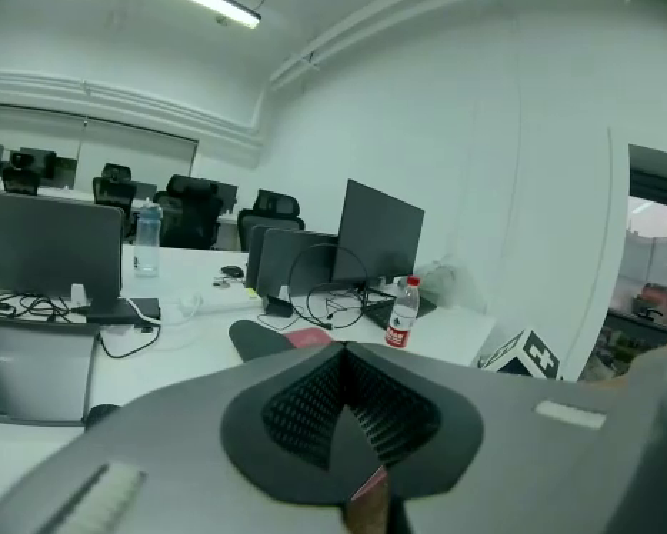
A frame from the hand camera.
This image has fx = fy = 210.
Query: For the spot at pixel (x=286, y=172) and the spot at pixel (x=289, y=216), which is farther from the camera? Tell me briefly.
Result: The spot at pixel (x=286, y=172), it's more distant.
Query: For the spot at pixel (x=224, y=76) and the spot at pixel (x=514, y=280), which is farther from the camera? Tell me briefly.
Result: The spot at pixel (x=224, y=76), it's more distant.
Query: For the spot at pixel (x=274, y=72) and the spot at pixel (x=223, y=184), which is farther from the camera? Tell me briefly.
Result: The spot at pixel (x=223, y=184), it's more distant.
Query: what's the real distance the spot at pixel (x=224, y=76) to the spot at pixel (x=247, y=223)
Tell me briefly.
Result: Looks like 294 cm.
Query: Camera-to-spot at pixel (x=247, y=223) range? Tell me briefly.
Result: That's 131 cm.
